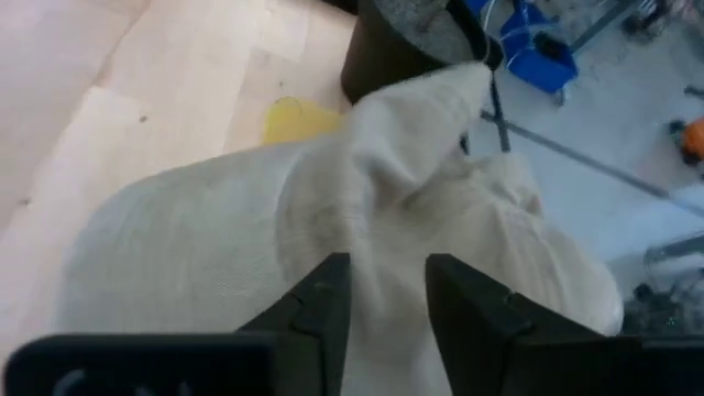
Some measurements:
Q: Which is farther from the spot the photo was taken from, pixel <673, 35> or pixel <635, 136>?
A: Pixel <673, 35>.
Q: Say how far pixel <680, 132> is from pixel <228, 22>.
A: ~4.11 meters.
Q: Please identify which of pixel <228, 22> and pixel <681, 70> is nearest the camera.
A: Pixel <228, 22>.
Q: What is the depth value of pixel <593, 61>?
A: ~3.11 meters.
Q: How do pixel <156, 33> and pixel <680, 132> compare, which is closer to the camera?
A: Pixel <156, 33>.
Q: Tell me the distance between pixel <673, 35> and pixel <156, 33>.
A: ~6.23 meters.
